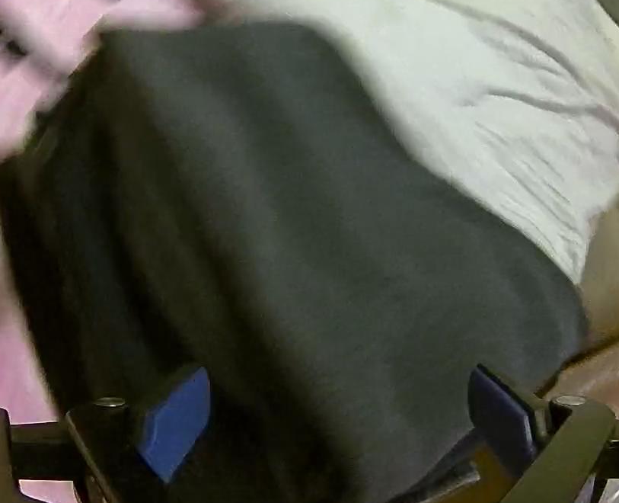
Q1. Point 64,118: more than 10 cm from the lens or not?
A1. yes

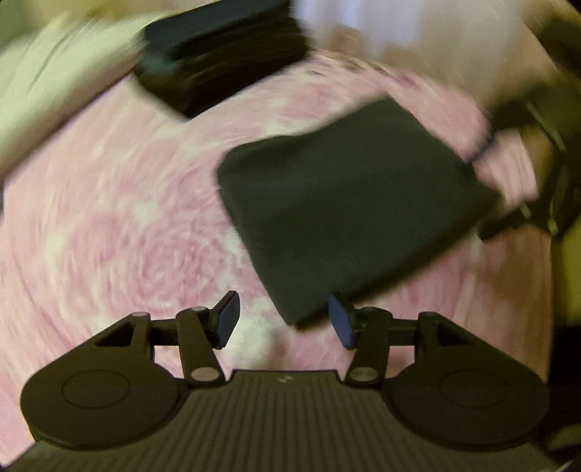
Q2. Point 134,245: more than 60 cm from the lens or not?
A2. no

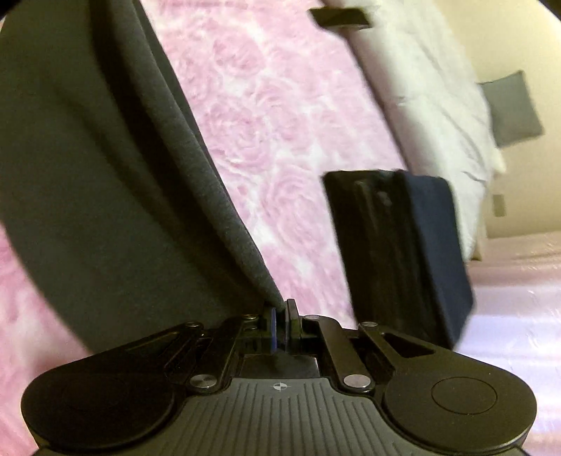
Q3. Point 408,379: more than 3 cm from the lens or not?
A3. yes

